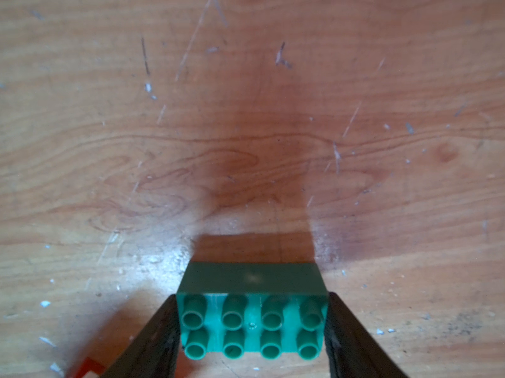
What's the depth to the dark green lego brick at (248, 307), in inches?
3.4
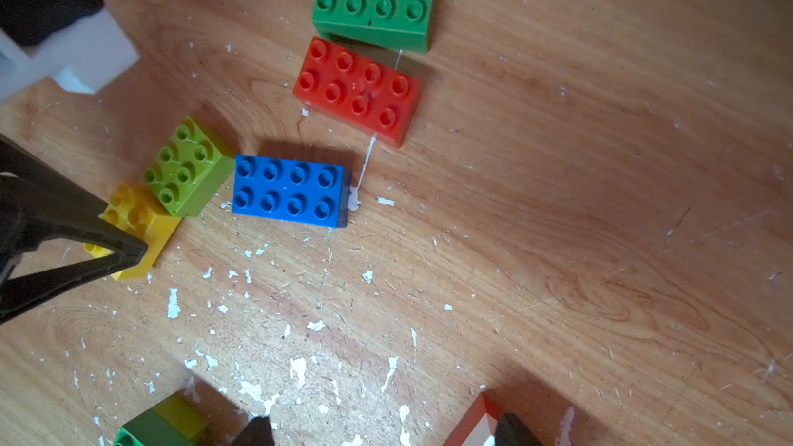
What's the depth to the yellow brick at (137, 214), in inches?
8.0
